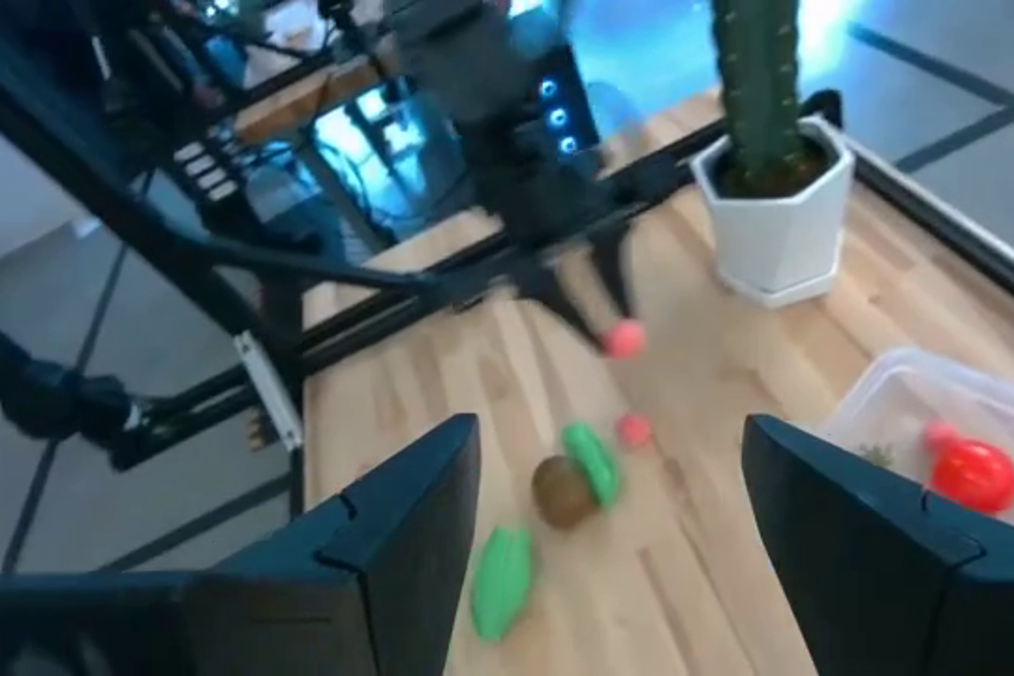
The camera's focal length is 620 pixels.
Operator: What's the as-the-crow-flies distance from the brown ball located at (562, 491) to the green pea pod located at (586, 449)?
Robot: about 52 mm
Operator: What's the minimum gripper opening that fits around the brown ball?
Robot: about 47 mm
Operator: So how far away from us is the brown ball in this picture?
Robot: about 529 mm
